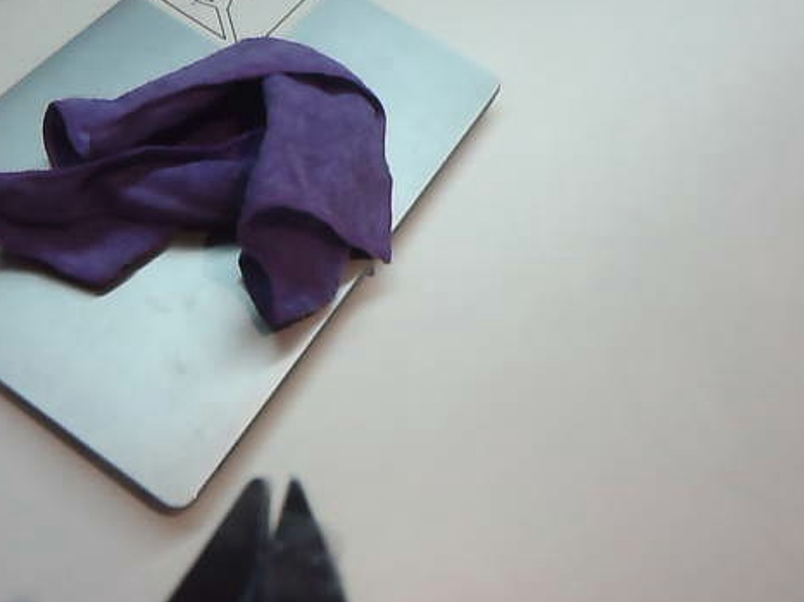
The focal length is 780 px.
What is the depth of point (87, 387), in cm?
37.1
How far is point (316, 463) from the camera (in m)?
0.389
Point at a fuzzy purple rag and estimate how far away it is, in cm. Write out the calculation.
Position in the image: (297, 121)
Edges: (43, 131), (388, 209)
Size in pixels = √((388 − 43)² + (209 − 131)²) = 354 px
Actual size ≈ 18.5 cm
Distance = focal length × actual size ÷ size in pixels = 780 × 18.5 ÷ 354 = 40.8 cm
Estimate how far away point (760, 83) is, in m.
0.572
